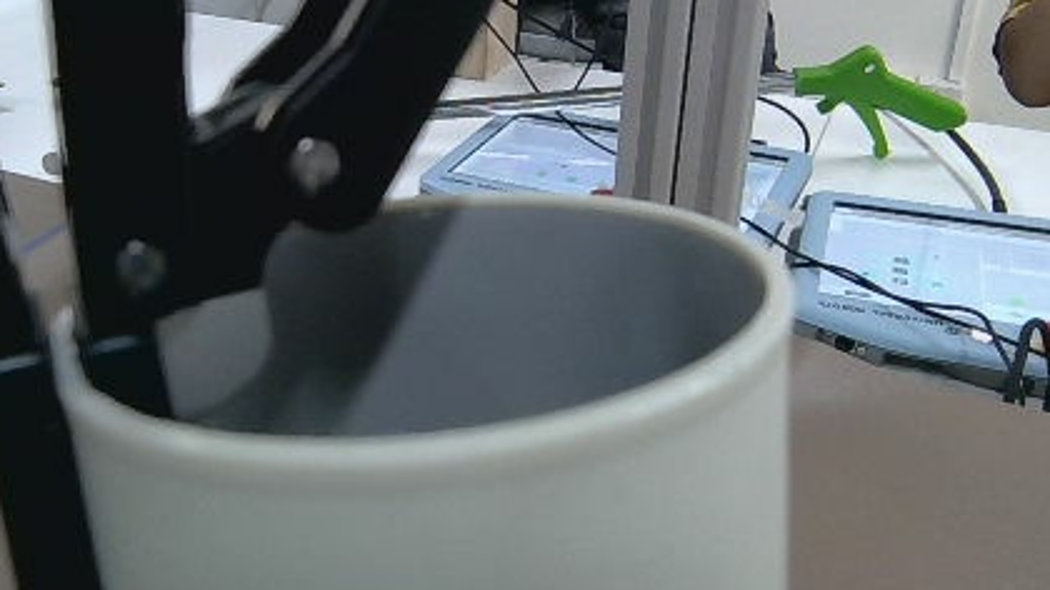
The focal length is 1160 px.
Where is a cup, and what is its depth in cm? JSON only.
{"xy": [451, 566], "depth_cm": 10.8}
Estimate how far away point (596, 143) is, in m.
1.069
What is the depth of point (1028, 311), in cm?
80.5
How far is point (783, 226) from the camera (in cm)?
92.6
